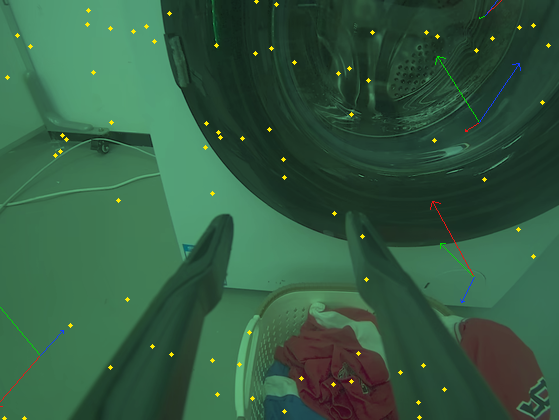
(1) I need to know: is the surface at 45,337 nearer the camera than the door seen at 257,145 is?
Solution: no
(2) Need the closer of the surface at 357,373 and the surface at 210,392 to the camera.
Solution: surface at 357,373
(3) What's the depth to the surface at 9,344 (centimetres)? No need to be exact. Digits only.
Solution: 52
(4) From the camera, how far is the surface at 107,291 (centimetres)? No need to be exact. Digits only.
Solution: 61
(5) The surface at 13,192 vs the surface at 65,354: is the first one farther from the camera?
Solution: yes
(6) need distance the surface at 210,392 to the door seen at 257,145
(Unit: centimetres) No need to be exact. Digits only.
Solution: 39
